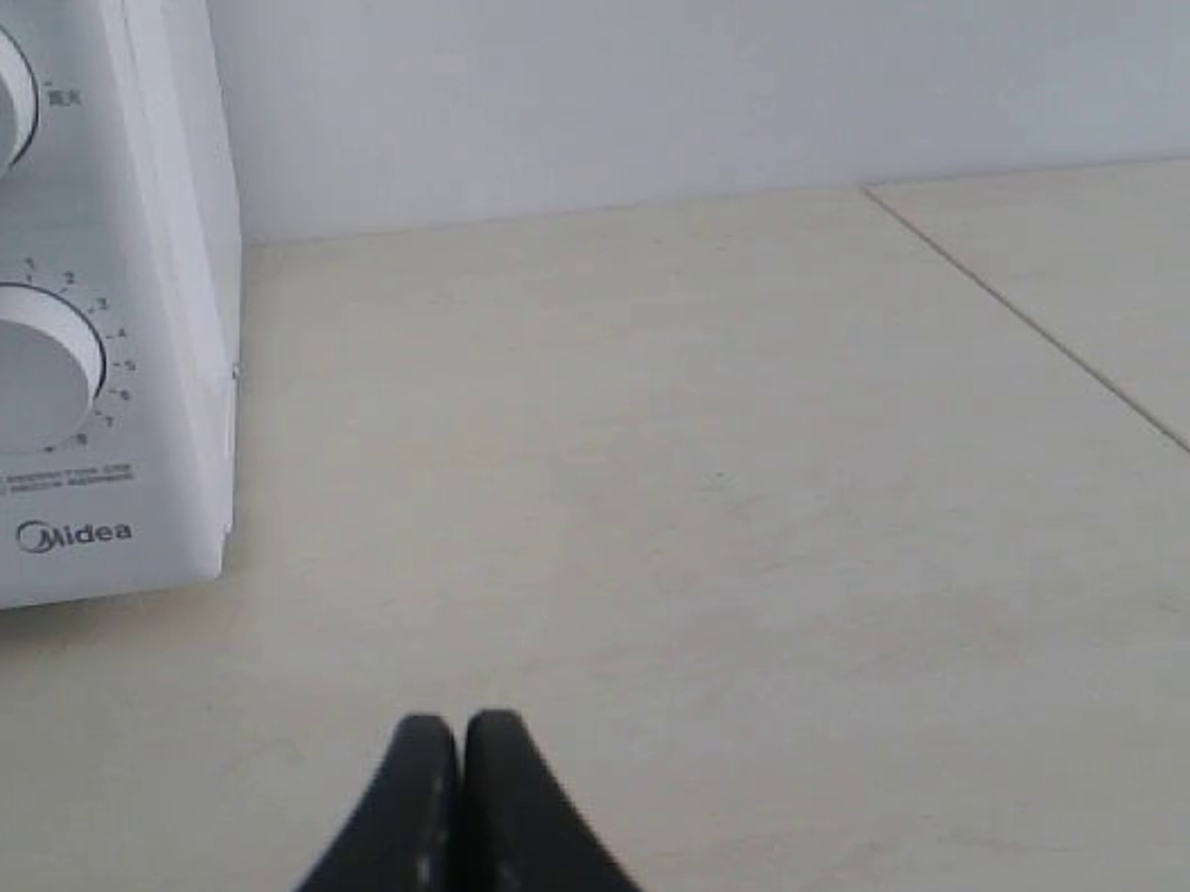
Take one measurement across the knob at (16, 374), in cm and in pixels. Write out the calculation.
True size ≈ 4.8 cm
Opposite edges: (16, 285), (16, 450)
Size in the image = 450 − 285 = 165 px
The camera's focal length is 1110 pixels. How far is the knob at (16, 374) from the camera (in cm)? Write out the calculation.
Distance from the camera = focal length × true size / size in the image = 1110 × 4.8 / 165 = 32.3 cm
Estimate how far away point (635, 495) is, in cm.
44.5
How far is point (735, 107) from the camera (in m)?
0.66
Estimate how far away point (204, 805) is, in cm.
32.8
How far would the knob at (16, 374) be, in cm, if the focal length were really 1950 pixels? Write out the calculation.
Distance from the camera = focal length × true size / size in the image = 1950 × 4.8 / 165 = 56.7 cm
